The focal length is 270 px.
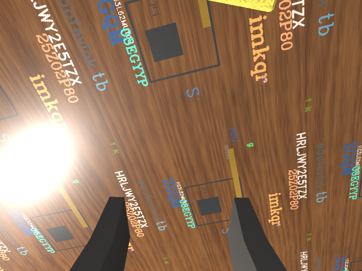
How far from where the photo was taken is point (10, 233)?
33.8cm

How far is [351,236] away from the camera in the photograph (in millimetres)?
347

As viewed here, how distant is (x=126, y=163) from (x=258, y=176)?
5.74 inches

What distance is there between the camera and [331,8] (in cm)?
20.8

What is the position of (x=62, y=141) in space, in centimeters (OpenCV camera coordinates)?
(-11.9, 0.5, 26.8)

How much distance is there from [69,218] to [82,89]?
0.172 m

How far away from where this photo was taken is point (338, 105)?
0.251 metres

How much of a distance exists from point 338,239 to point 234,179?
0.584 ft

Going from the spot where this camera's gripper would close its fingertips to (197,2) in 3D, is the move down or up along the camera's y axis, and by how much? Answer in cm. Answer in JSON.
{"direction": "up", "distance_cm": 13.4}

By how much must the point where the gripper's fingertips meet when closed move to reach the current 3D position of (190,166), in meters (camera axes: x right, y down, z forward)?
(0.011, 0.002, 0.187)

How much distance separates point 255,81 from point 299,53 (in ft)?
0.139

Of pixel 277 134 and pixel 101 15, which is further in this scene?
pixel 277 134

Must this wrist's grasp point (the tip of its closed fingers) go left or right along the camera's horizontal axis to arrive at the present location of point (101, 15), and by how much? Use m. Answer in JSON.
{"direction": "left", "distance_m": 0.062}

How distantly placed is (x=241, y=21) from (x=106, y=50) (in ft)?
0.370

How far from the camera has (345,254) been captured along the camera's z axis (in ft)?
1.201

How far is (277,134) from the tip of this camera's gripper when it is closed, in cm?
19.6

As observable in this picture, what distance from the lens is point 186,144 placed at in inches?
10.68

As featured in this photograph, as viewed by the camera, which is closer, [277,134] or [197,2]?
[197,2]

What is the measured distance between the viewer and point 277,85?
0.240 meters

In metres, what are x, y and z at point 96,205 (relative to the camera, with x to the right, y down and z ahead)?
(-0.100, 0.083, 0.314)

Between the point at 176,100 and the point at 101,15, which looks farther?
the point at 176,100

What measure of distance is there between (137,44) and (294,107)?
15.4 centimetres

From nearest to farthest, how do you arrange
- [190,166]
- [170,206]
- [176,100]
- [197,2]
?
[197,2] → [176,100] → [190,166] → [170,206]

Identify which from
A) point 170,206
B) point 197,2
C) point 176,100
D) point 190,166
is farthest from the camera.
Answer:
point 170,206

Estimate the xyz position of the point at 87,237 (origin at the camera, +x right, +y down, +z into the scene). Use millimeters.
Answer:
(-120, 132, 343)

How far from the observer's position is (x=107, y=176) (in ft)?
0.956

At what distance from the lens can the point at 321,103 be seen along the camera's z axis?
25.0cm
